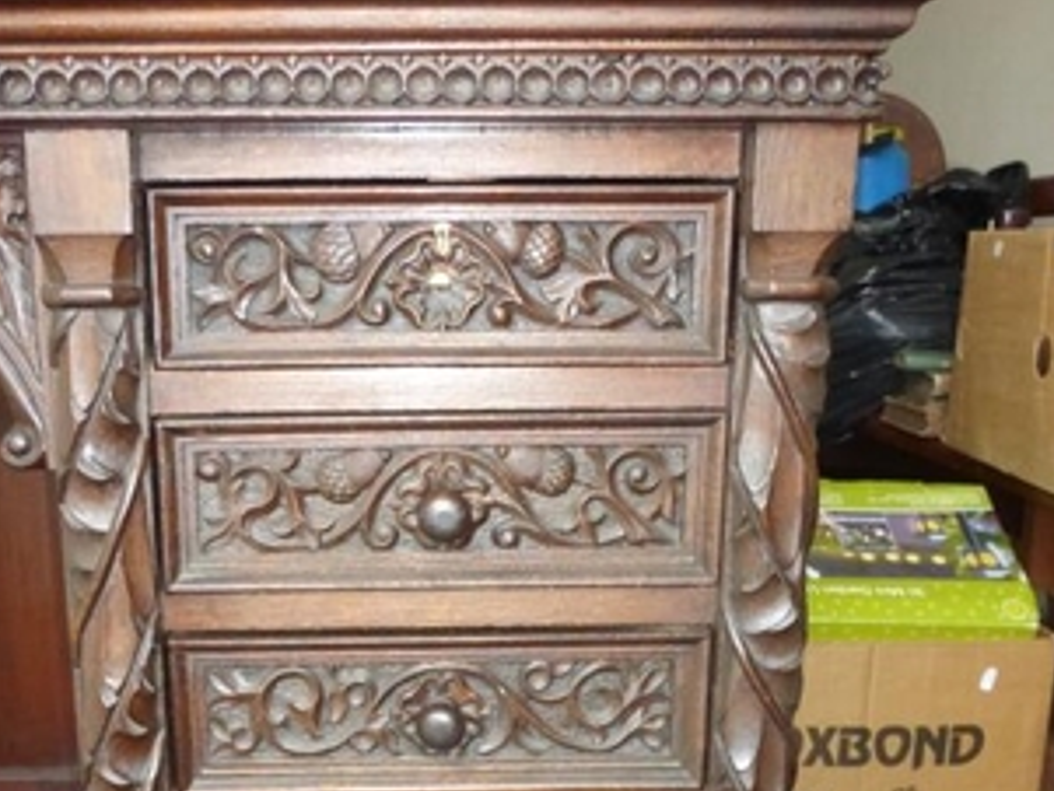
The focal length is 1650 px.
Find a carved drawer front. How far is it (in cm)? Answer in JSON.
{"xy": [439, 271], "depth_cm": 90.0}
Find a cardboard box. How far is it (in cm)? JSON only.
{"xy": [919, 761], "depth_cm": 156.4}
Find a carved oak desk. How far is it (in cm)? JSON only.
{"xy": [400, 600], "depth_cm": 93.8}
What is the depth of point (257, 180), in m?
0.88
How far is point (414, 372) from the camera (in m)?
0.91
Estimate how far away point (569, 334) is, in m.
0.91
